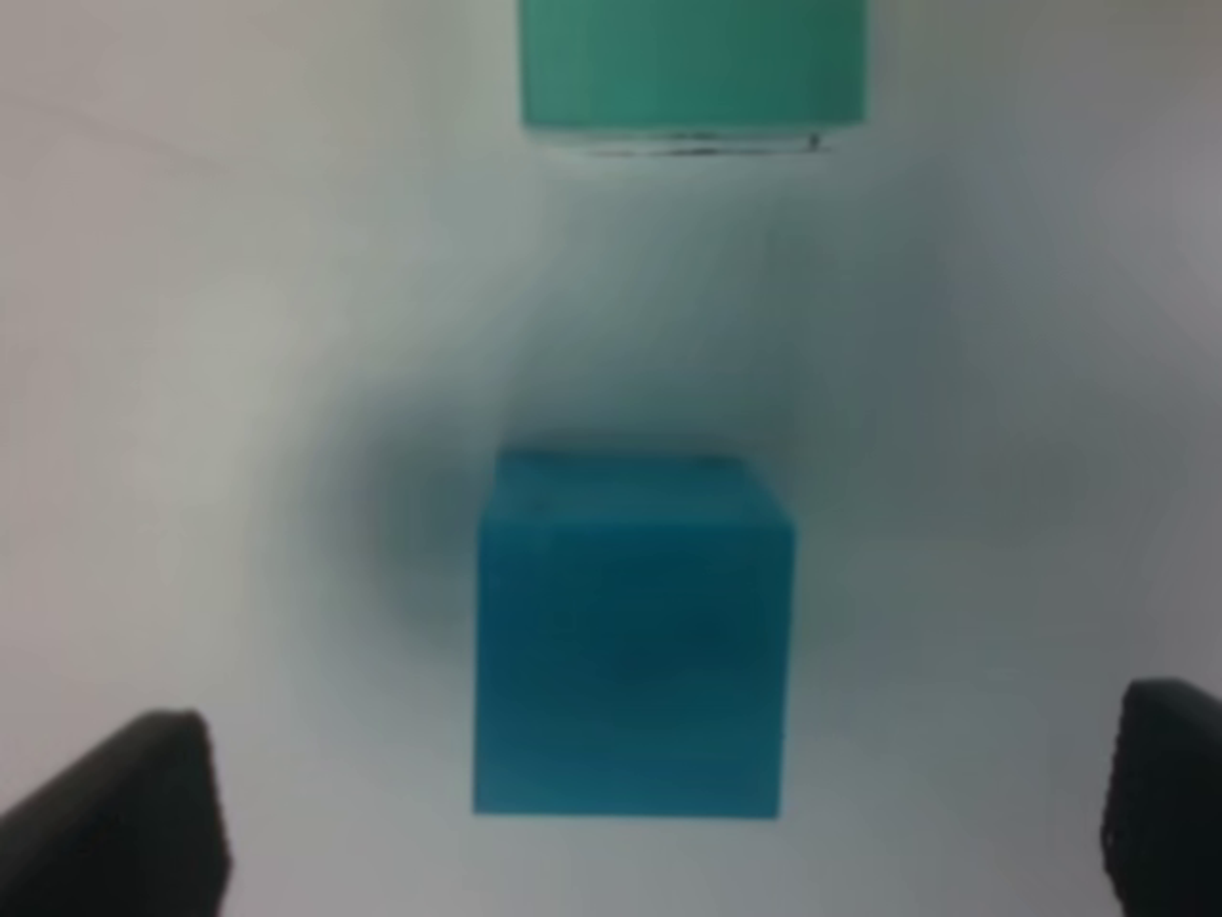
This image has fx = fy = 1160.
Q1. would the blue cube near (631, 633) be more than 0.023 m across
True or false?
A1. True

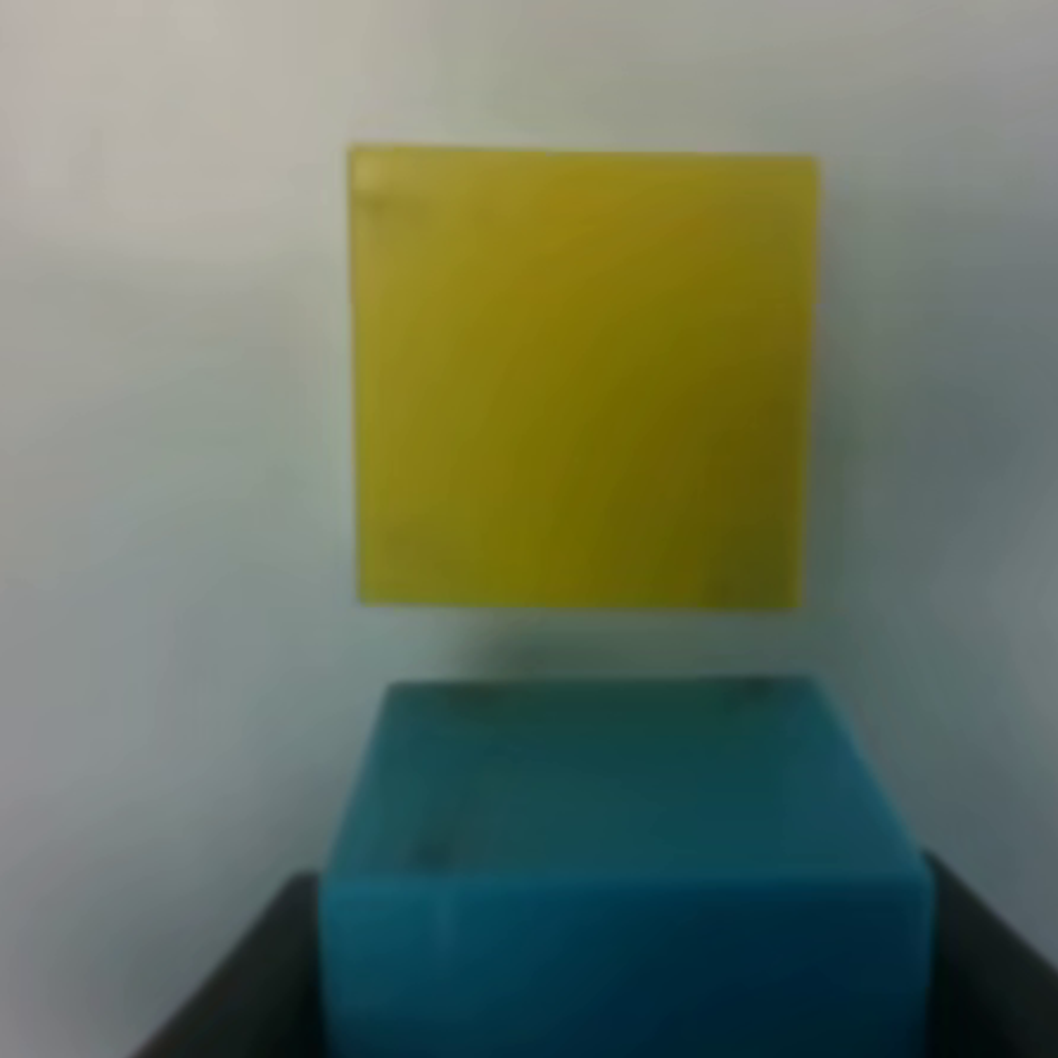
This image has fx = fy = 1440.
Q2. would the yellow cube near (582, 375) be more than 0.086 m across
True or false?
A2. False

